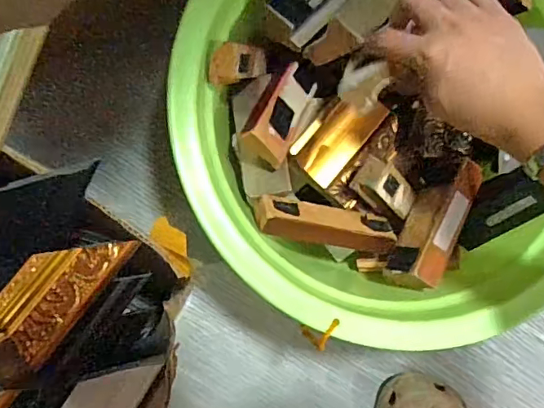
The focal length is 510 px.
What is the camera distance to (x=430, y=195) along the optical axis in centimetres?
49.4

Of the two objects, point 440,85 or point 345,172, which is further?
point 345,172

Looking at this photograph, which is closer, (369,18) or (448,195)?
(369,18)

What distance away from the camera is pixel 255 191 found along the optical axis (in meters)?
0.466

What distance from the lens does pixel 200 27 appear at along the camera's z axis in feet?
1.380

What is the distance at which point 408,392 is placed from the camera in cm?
54.5

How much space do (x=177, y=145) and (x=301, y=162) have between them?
0.122 m

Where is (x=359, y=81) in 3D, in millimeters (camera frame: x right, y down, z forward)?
(69, -97, 408)

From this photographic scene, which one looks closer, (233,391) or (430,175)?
(430,175)

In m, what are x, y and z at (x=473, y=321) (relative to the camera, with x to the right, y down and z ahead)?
(0.168, 0.098, 0.428)

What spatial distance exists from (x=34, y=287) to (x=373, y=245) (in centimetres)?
32.5

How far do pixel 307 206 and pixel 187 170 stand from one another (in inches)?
4.87

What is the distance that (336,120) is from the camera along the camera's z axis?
485 mm

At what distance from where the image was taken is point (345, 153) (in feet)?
1.619

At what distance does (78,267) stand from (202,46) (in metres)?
0.227

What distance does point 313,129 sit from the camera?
477mm

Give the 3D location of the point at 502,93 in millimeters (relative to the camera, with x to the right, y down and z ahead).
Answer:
(160, -76, 355)

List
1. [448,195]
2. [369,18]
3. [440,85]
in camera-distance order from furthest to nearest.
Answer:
[448,195]
[369,18]
[440,85]

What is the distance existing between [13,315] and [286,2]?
0.330 meters

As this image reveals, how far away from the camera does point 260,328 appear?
0.581m

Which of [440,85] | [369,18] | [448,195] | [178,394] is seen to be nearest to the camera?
[440,85]

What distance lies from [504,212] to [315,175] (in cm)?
18.7

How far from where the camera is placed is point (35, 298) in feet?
0.889
